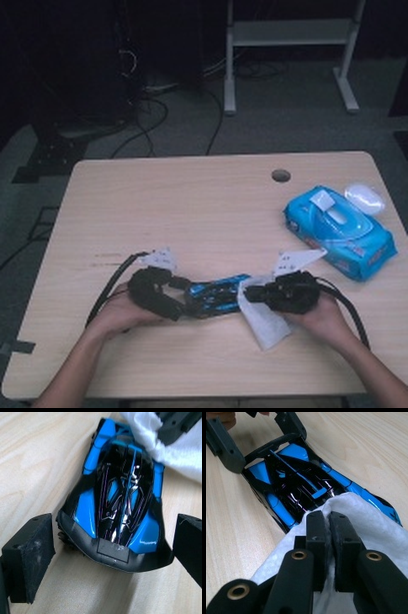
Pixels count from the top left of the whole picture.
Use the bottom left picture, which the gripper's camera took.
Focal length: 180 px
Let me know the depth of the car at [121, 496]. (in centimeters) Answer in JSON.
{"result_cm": 11.7}

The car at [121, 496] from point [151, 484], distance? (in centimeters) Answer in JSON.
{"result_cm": 2.8}

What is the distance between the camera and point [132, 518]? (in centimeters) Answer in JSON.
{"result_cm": 11.2}

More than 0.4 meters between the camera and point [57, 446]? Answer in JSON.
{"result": false}

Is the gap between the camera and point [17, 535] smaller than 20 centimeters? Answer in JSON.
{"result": true}

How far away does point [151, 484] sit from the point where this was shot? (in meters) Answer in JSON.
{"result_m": 0.130}

